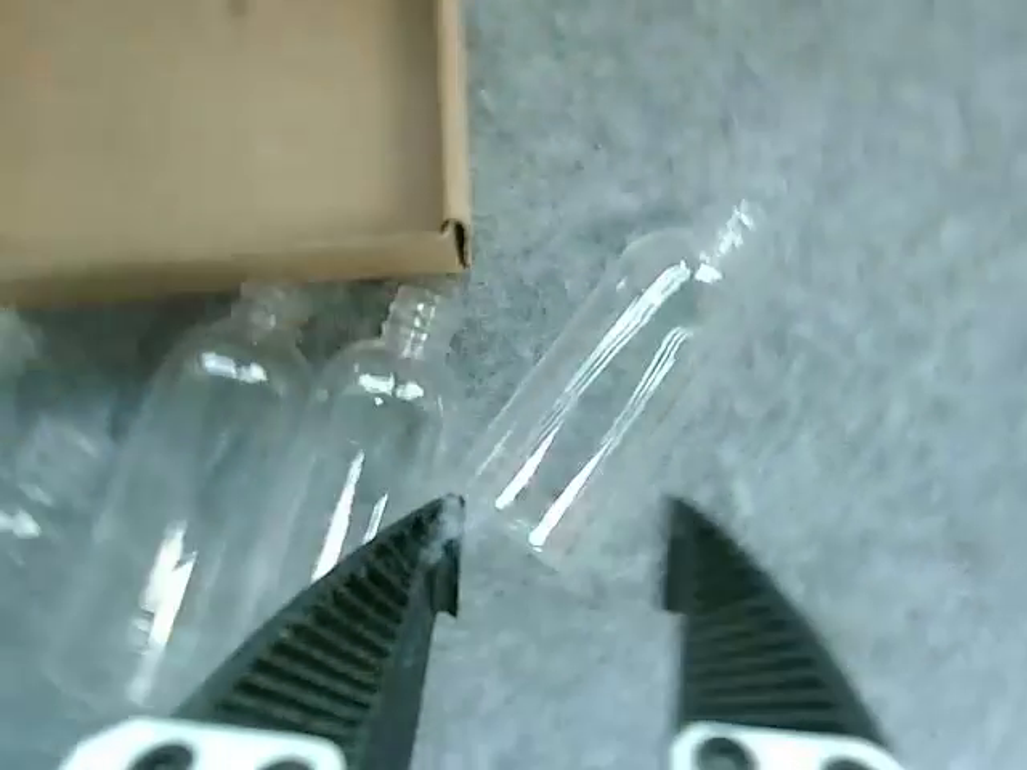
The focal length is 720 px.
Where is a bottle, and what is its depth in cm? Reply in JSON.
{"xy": [169, 584], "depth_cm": 20.5}
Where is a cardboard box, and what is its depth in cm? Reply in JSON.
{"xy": [194, 143], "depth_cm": 22.1}
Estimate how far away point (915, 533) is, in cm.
21.0
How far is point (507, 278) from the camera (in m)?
0.218
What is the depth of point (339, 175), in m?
0.221
